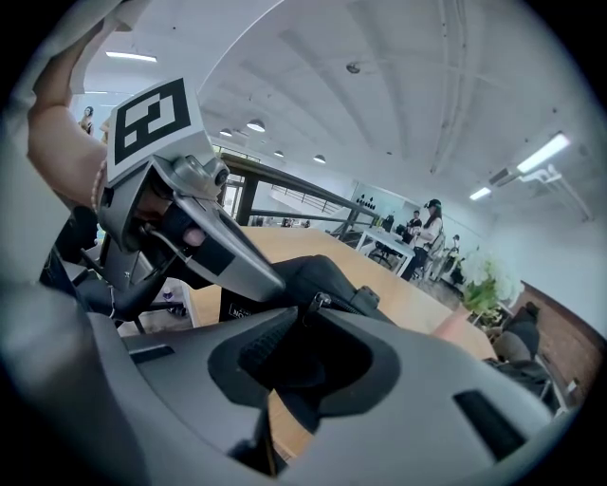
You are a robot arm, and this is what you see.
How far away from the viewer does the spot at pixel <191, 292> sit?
0.215 meters

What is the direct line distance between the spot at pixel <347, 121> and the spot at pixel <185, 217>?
5.368 meters

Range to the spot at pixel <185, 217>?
0.070 meters

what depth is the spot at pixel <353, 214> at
1.772 meters

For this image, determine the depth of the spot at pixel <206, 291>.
0.234 meters

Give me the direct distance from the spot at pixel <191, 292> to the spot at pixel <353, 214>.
1.814 meters

